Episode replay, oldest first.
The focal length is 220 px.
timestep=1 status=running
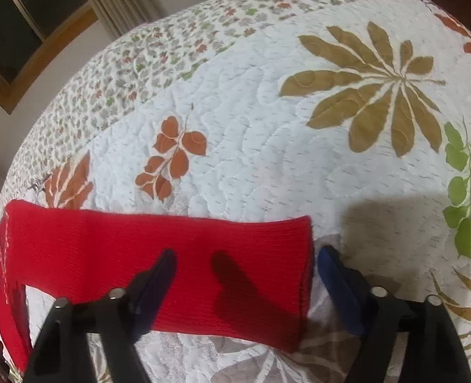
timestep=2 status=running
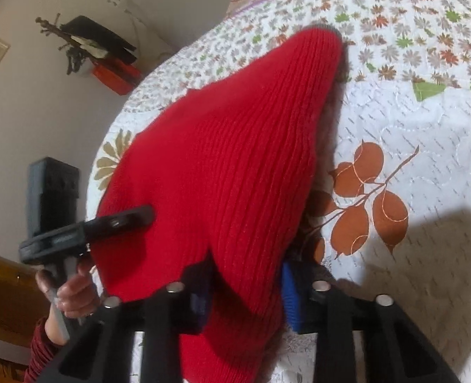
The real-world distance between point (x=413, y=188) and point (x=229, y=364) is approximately 149 millimetres.
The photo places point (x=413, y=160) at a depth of 85 millimetres.
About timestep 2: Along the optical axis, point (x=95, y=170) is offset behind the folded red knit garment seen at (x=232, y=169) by 299 millimetres.
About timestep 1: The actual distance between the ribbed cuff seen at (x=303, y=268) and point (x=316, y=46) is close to 180 millimetres.
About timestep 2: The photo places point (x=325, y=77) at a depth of 112 millimetres.
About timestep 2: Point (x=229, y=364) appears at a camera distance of 103 millimetres.
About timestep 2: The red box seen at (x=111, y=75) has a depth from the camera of 1499 millimetres.
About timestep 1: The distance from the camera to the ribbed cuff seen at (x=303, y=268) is 117 millimetres.
